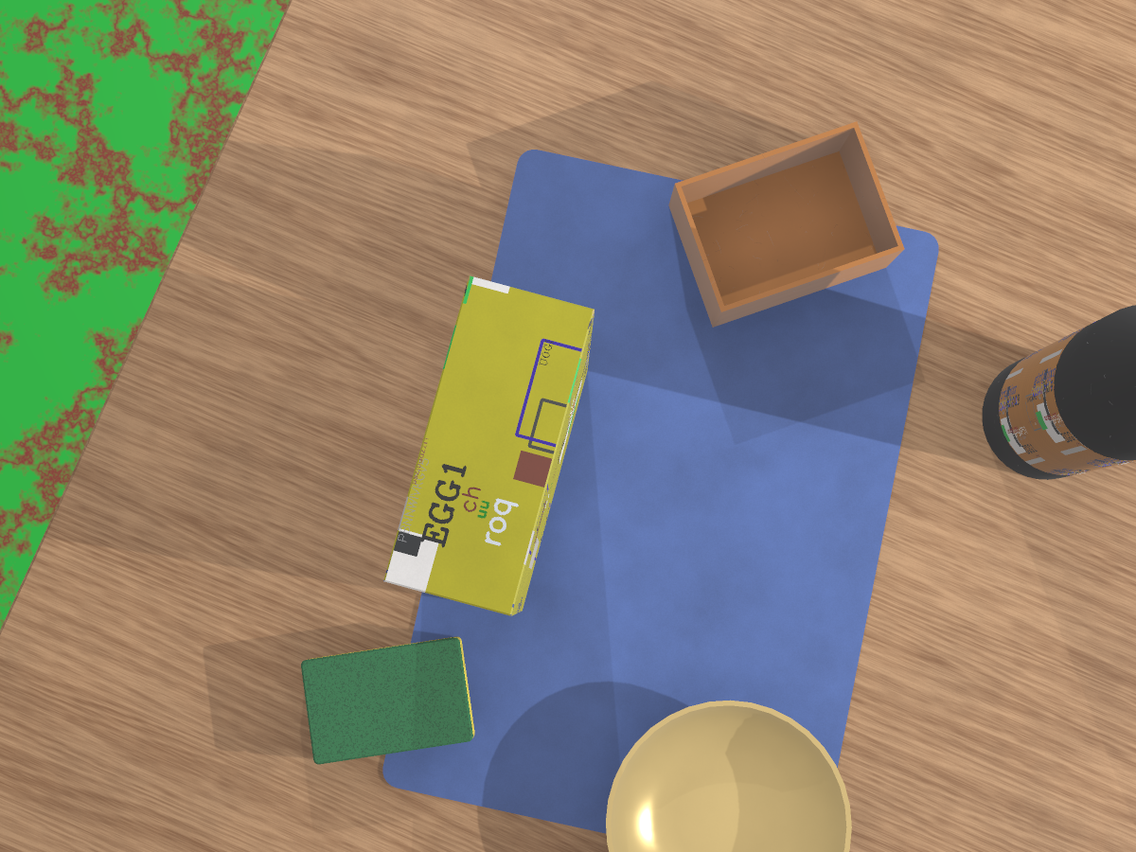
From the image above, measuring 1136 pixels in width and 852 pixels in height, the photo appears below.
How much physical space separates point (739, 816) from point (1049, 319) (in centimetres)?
35.5

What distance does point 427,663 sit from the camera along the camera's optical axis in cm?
98.1

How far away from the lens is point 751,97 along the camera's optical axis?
1042 millimetres

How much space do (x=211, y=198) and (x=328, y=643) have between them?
28.2 centimetres

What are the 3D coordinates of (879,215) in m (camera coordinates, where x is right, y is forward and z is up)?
(0.184, 0.992, 0.124)

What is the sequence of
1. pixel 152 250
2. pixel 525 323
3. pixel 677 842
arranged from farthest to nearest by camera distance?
pixel 152 250 → pixel 677 842 → pixel 525 323

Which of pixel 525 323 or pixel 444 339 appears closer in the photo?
pixel 525 323

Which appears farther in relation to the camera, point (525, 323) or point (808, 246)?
point (808, 246)

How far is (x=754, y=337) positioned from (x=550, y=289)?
0.128 m

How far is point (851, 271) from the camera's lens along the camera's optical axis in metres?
0.990

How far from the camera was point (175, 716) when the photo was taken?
3.293 feet

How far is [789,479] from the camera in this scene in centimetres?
101.8

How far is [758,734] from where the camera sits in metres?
0.989

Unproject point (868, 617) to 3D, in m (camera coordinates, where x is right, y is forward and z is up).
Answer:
(0.181, 1.011, -0.115)

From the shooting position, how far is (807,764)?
0.983 m

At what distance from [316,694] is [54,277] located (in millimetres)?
886

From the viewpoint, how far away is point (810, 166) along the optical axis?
40.69 inches

